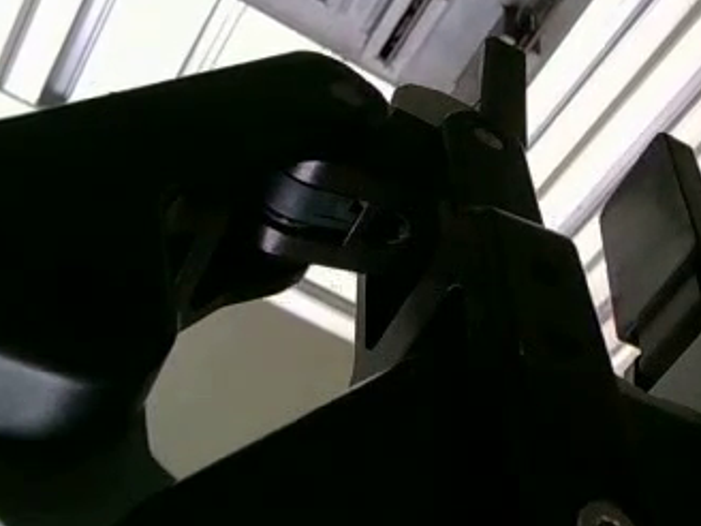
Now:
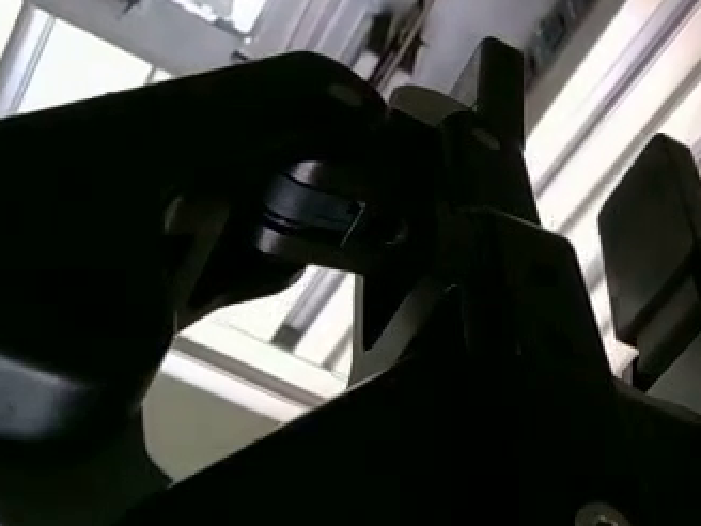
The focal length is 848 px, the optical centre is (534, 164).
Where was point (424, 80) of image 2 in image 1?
[456, 9]
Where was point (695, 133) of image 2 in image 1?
[692, 67]
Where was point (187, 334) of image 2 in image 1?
hidden
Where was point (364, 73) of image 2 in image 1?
[405, 0]
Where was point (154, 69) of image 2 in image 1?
out of view
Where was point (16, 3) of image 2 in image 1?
out of view
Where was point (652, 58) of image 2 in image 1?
out of view
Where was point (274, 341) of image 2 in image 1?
hidden
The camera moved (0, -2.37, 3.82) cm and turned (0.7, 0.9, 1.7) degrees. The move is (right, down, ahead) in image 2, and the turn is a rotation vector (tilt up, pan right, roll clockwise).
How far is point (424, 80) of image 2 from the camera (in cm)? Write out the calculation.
In image 1: (456, 9)
Lens distortion: small
Without the rotation = (456, 9) rotated by (-0.7, -0.9, -1.7) degrees = (438, 22)
Disparity in y = 22 − 80 = -58 px
Pixels from centre = 22 − 164 = -142 px
Depth = (focal length × move down − pixels from centre × move ahead) ÷ disparity = (848 × (-2.37) − (-142) × 3.82) ÷ (-58) = (-2009.76 − (-542.44)) ÷ (-58) = -1467.32 ÷ (-58) = 25.3 cm
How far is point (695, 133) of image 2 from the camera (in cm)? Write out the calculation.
In image 1: (692, 67)
Lens distortion: small
Without the rotation = (692, 67) rotated by (-0.7, -0.9, -1.7) degrees = (675, 73)
Disparity in y = 73 − 133 = -60 px
Pixels from centre = 73 − 164 = -91 px
Depth = (focal length × move down − pixels from centre × move ahead) ÷ disparity = (848 × (-2.37) − (-91) × 3.82) ÷ (-60) = (-2009.76 − (-347.62)) ÷ (-60) = -1662.14 ÷ (-60) = 27.7 cm
